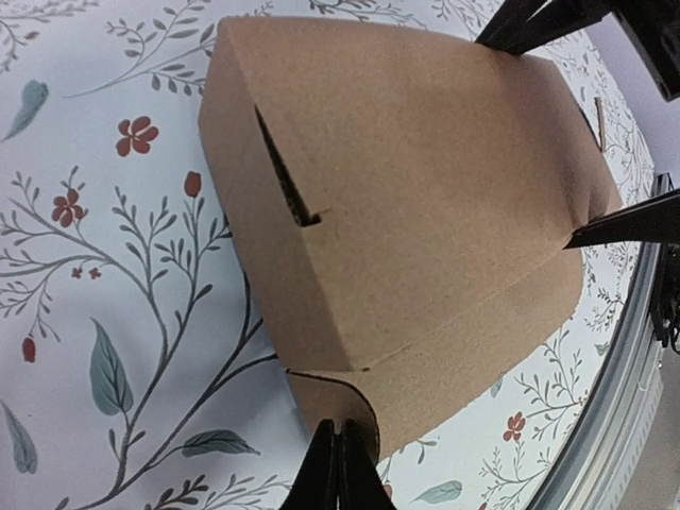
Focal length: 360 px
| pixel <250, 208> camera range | 91 mm |
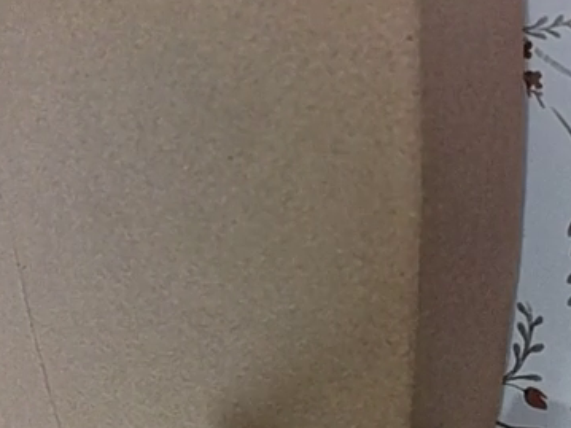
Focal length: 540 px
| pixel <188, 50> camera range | 81 mm |
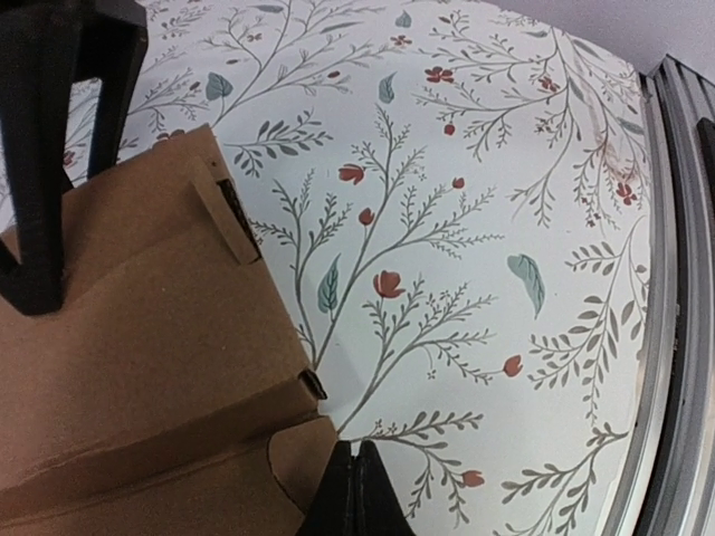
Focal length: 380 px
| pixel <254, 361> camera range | 79 mm |
